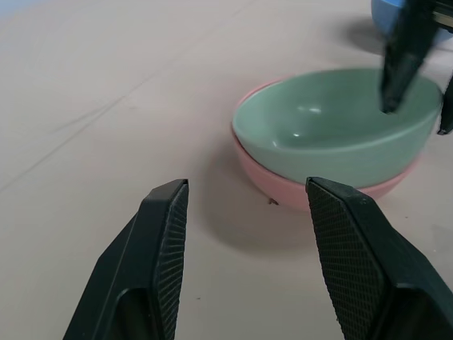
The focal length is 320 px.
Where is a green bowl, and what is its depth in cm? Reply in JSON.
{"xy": [311, 124], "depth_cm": 26.4}
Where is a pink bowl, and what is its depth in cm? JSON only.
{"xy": [284, 187], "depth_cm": 19.3}
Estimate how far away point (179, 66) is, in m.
0.394
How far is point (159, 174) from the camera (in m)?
0.261
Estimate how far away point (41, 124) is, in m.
0.327
